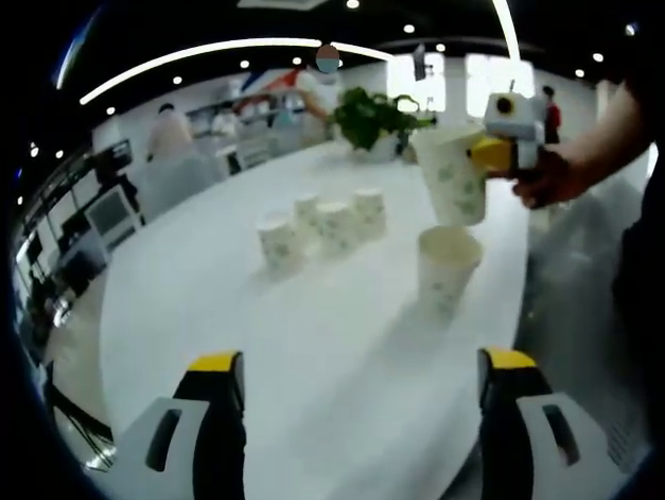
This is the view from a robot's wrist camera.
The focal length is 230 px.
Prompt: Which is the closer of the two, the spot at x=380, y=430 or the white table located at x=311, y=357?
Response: That's the spot at x=380, y=430.

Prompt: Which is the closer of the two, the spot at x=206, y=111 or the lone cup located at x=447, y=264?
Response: That's the lone cup located at x=447, y=264.

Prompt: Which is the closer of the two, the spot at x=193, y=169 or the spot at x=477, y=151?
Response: That's the spot at x=477, y=151.

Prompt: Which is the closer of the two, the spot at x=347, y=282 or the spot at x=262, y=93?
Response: That's the spot at x=347, y=282.

